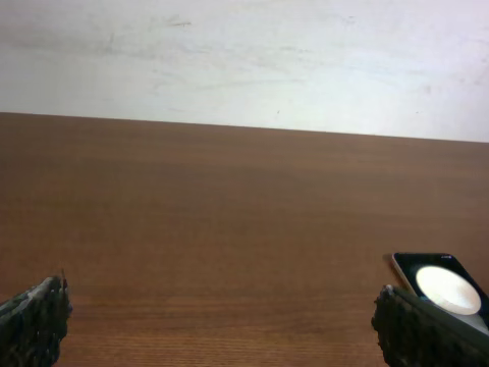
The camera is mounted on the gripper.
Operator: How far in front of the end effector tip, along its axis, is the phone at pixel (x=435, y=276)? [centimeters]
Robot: 18.5 centimeters.
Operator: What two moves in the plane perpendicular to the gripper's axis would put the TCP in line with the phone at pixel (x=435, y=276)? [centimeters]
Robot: Right: 20.8 centimeters, down: 15.7 centimeters.
